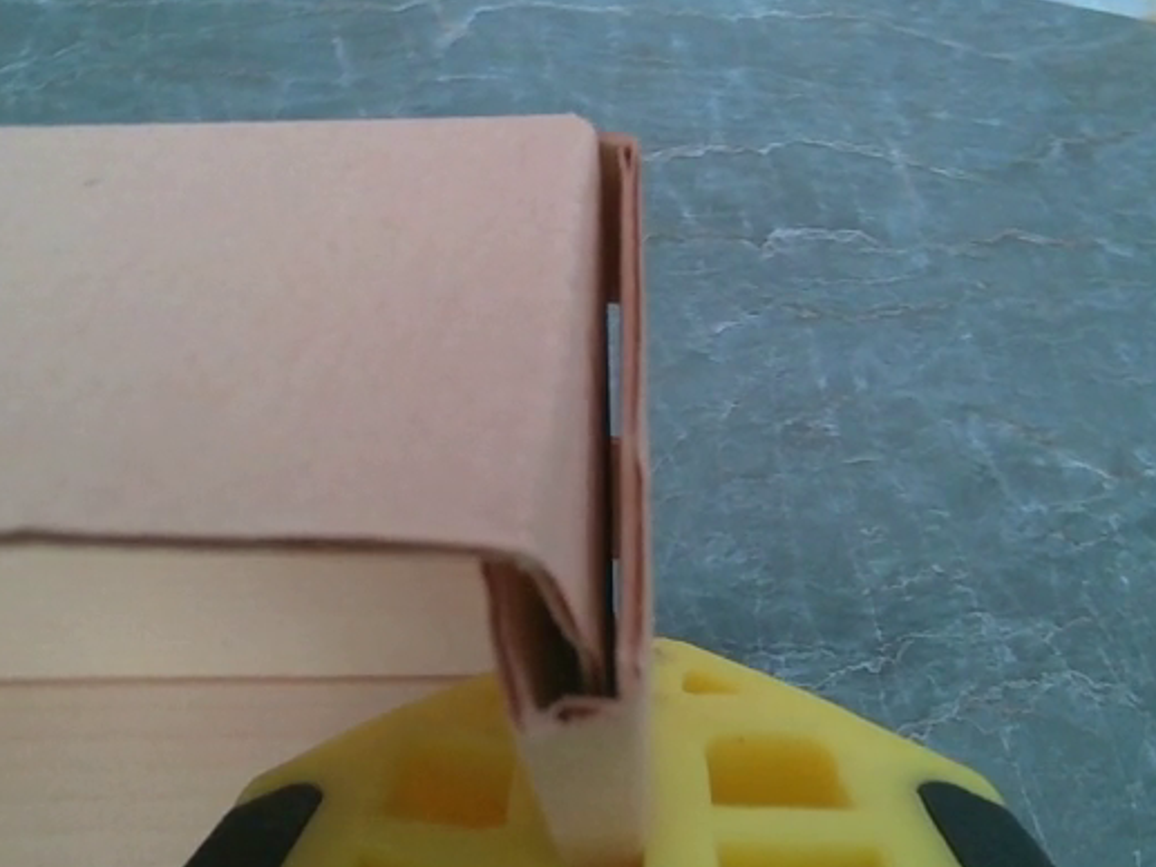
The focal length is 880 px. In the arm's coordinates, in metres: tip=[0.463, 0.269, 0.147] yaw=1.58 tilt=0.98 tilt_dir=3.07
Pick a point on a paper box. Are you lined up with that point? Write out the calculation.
Paper box: pixel (256, 459)
Where the gripper would land if it went straight down: (556, 779)
Offset right in the image: about -0.026 m
Offset up in the image: about 0.004 m
Image right, in the arm's axes = (cos(yaw), sin(yaw)) = (cos(1.58), sin(1.58)) = (-0.009, 1.000)
Image up, in the arm's axes = (-sin(yaw), cos(yaw)) = (-1.000, -0.009)
Move = offset right * image right + offset up * image up = -0.026 * (-0.009, 1.000) + 0.004 * (-1.000, -0.009) = (-0.004, -0.026) m
Target = tip + move = (0.463, 0.269) + (-0.004, -0.026) = (0.459, 0.243) m
Distance to move = sqrt((-0.004)^2 + (-0.026)^2) = 0.026 m
Lined up (within 0.02 m)? 0.026 >= 0.02, so no
